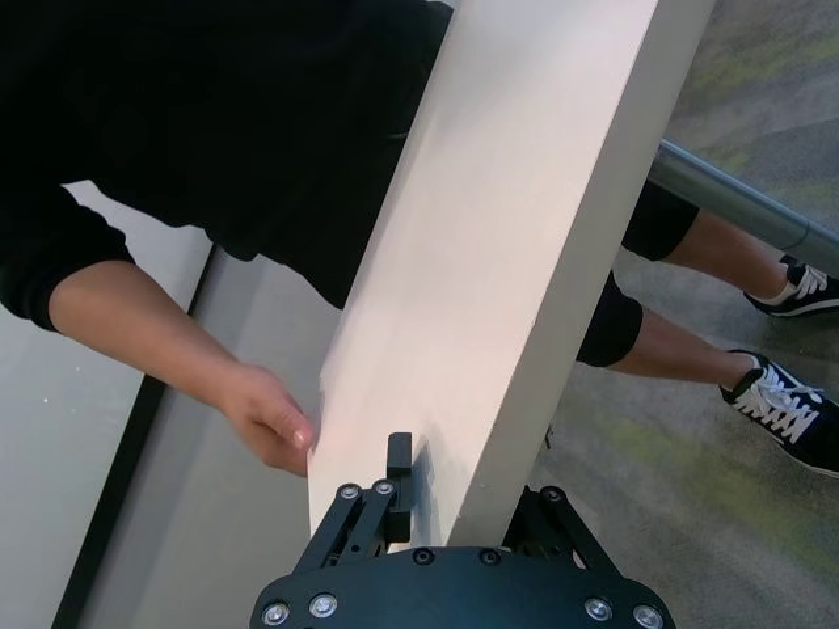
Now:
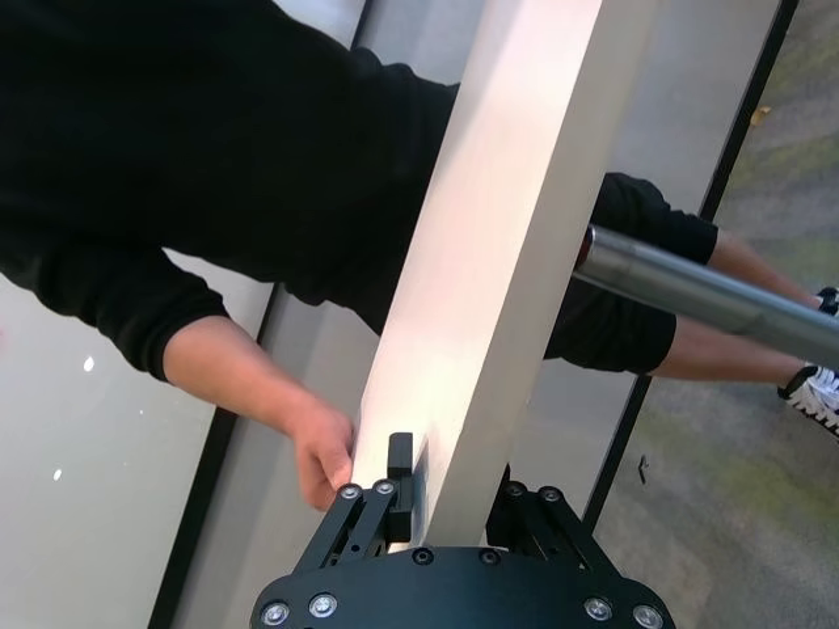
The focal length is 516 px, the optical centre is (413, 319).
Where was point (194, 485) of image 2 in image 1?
[117, 460]
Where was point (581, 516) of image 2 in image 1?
hidden
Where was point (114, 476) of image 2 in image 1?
[29, 452]
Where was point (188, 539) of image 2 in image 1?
[109, 515]
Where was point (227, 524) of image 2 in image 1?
[151, 499]
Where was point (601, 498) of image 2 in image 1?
hidden
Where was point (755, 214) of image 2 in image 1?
hidden
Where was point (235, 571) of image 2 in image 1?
[158, 547]
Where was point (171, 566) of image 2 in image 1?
[89, 544]
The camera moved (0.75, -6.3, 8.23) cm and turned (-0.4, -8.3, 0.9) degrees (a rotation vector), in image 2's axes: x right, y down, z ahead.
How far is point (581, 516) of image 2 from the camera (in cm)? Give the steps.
Same point in image 1: hidden, so can't triangulate
Depth by eye ≈ 143.4 cm
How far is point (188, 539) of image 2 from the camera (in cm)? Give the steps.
Same point in image 1: (109, 515)
Lens distortion: small
Corrected for the turn = (109, 515) rotated by (0.4, 8.3, -0.9) degrees = (206, 501)
Disparity in y = 501 - 539 = -38 px
Pixels from centre = 501 - 319 = 182 px
Depth = (focal length × move down - pixels from centre × move ahead) / disparity = (516 × (-6.3) - 182 × 8.23) / (-38) = (-3250.8 - 1497.86) / (-38) = -4748.66 / (-38) = 125.0 cm
